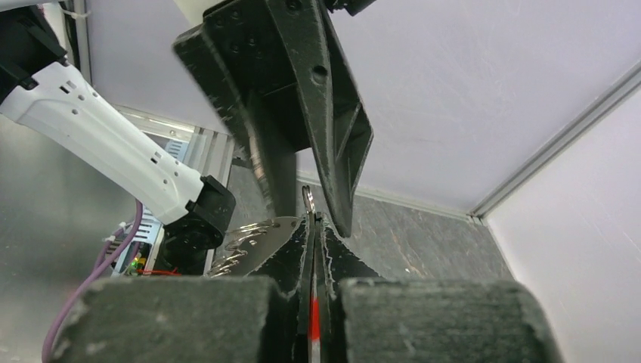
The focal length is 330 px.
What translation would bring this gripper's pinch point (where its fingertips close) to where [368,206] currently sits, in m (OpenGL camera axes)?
(0.116, -0.039, -0.606)

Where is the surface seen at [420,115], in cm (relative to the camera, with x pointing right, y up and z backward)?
(22.4, 14.8, -71.7)

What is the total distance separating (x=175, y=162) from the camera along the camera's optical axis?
15.52 inches

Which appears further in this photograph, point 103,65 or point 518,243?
point 518,243

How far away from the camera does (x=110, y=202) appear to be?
0.512 meters

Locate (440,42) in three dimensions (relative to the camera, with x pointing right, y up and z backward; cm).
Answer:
(22.5, 25.9, -60.3)

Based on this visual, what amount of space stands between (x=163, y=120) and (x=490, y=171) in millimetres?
803

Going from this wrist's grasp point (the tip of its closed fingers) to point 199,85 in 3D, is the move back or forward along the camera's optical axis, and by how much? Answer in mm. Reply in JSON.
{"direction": "forward", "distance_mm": 22}

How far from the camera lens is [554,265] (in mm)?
737

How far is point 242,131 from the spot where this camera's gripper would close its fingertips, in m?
0.065

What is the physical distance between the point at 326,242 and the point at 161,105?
670 millimetres

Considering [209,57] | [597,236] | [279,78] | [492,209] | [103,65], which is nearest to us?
[209,57]

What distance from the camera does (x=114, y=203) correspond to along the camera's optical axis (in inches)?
20.21

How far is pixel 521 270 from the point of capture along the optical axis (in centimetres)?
80.2

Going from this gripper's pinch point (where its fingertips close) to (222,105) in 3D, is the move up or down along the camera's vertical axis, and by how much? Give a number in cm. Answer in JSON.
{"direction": "up", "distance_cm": 5.8}

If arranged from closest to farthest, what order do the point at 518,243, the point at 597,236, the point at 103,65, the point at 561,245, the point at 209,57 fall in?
1. the point at 209,57
2. the point at 103,65
3. the point at 597,236
4. the point at 561,245
5. the point at 518,243

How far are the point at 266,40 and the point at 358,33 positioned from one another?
1.524 ft

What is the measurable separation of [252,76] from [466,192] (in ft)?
2.818

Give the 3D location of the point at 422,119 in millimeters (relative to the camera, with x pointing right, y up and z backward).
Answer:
(230, 141, -726)

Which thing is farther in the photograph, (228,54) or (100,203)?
(100,203)

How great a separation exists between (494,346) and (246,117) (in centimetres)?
16.3

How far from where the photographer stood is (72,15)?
508mm

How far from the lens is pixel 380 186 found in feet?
2.854

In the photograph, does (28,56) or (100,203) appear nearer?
(28,56)

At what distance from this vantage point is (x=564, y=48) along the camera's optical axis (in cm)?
62.4

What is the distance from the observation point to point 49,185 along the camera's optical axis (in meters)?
0.491

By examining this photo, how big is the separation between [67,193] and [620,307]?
3.232ft
